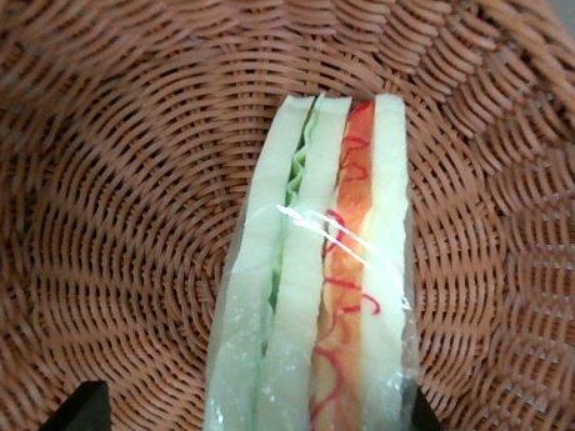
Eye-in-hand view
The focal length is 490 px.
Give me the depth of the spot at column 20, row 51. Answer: 7.2 inches
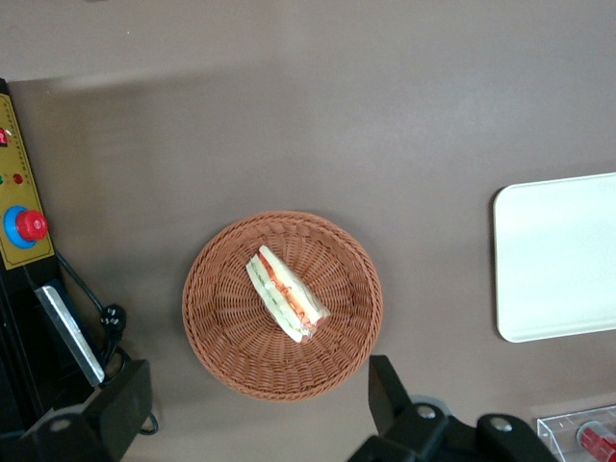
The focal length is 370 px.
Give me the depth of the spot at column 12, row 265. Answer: 18.7 inches
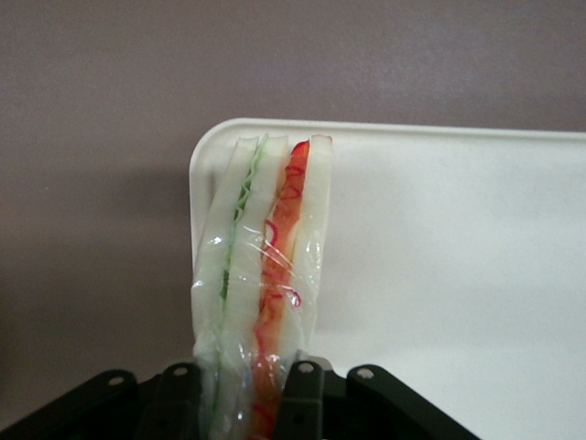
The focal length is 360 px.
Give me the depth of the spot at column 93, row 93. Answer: 8.7 inches
